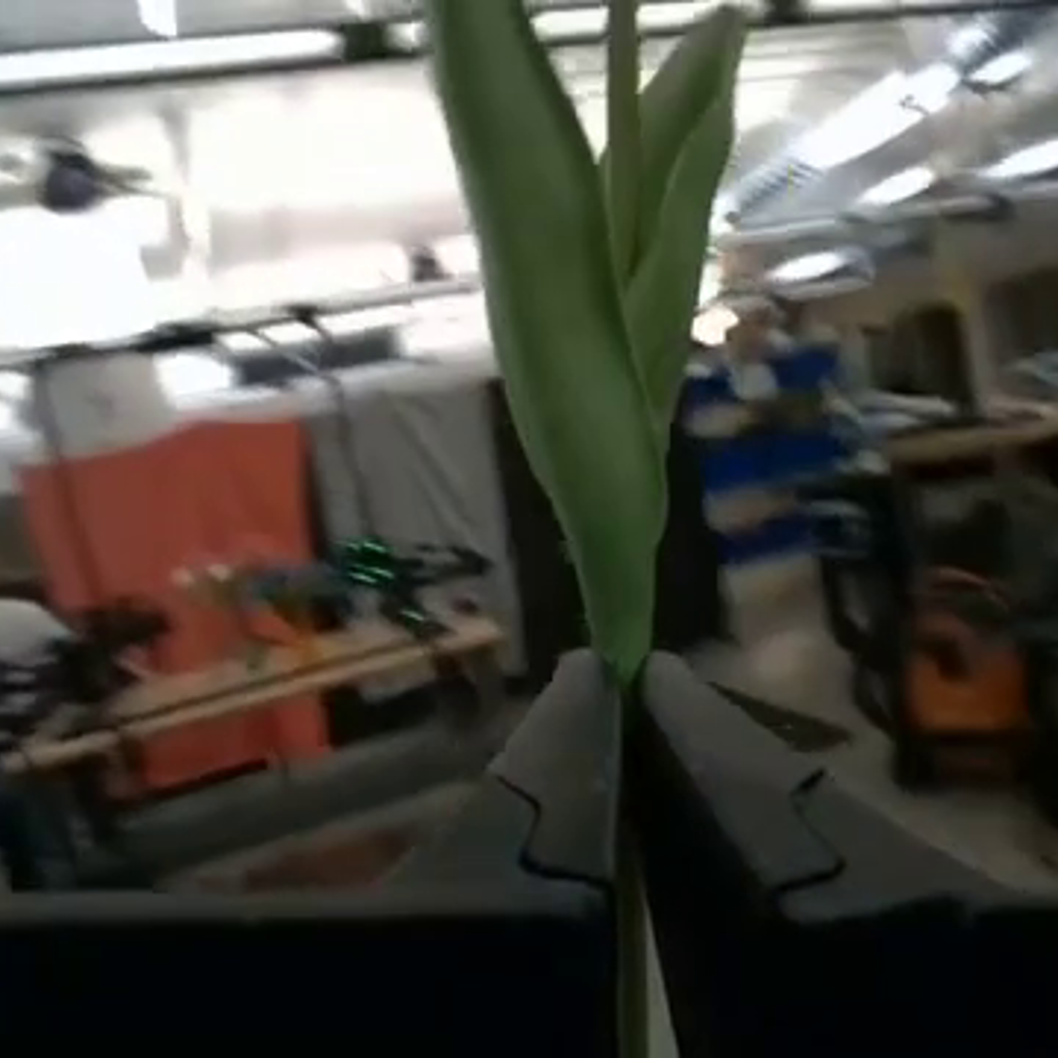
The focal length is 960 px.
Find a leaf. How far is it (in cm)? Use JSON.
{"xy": [515, 136], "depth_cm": 9.6}
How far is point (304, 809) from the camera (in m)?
2.66
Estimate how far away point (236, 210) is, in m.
3.70
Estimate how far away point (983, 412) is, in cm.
369.8
